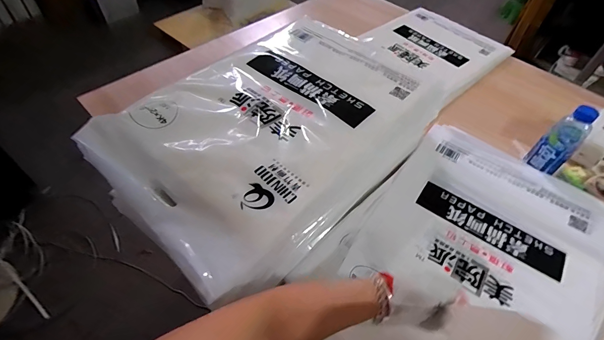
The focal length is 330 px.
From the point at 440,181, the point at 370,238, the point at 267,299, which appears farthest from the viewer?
the point at 440,181

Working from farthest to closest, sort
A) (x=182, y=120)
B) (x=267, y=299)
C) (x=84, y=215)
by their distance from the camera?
(x=84, y=215) > (x=182, y=120) > (x=267, y=299)

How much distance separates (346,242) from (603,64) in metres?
2.058

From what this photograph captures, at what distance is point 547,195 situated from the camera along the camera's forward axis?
2.384ft

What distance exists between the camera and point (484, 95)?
39.98 inches

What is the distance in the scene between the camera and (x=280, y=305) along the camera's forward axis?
1.279 ft

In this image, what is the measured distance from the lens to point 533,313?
22.63 inches

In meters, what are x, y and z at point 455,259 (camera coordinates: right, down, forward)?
(0.286, 0.167, 0.635)

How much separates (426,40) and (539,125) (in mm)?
451

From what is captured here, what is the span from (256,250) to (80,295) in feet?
4.147

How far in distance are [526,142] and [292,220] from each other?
0.746 metres

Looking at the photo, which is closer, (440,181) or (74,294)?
(440,181)

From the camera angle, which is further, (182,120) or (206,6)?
(206,6)

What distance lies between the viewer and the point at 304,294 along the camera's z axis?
40.3 centimetres

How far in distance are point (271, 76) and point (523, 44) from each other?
2243 mm

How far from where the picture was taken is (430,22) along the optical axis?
1.230m

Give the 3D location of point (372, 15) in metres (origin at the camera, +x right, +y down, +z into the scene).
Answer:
(0.310, -0.680, 1.472)

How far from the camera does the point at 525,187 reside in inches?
29.04

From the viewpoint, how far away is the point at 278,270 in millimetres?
565

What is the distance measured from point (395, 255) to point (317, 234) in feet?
0.491

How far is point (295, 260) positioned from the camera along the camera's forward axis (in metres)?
0.598

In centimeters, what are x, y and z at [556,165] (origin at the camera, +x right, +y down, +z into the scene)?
(57.8, -1.2, 77.8)

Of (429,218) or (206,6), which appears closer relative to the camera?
(429,218)
